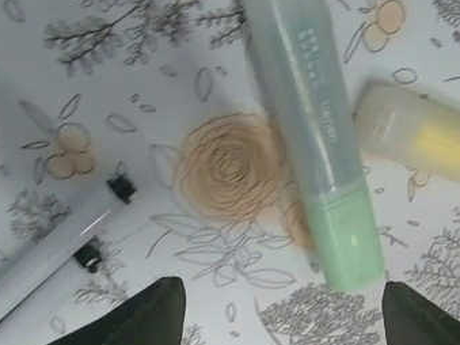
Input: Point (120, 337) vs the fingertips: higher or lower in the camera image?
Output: lower
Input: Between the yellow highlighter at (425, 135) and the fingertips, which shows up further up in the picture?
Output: the yellow highlighter at (425, 135)
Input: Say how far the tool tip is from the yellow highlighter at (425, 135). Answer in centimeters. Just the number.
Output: 7.9
